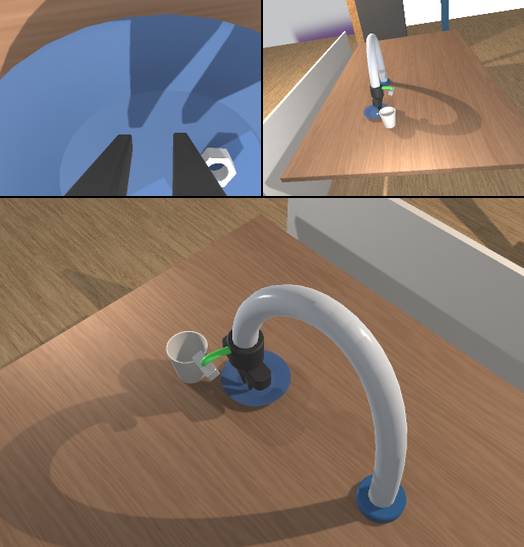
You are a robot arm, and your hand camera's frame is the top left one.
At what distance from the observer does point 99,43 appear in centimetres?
12.2

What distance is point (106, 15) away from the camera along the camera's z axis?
136 millimetres

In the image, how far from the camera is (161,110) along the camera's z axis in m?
0.147

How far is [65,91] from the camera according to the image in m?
0.136
